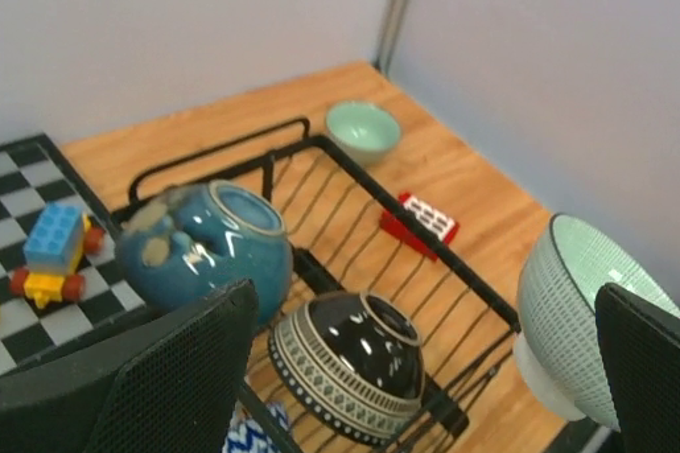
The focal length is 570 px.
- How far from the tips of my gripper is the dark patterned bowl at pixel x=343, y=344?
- I estimate 8.2 in.
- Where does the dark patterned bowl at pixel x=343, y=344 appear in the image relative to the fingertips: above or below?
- The dark patterned bowl at pixel x=343, y=344 appears below the fingertips in the image.
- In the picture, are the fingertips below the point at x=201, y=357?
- No.
